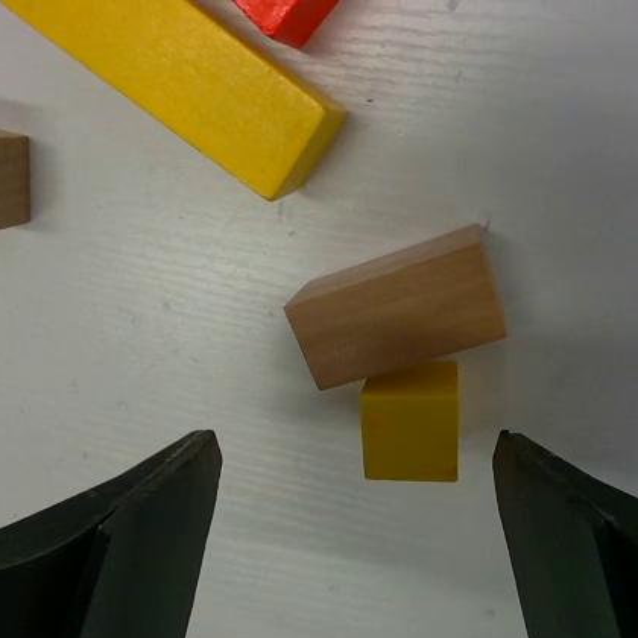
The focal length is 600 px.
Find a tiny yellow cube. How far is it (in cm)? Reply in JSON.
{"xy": [410, 403], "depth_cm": 15.0}
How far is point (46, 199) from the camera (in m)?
0.172
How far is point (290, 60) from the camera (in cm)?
14.7
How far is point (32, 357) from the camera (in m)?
0.193
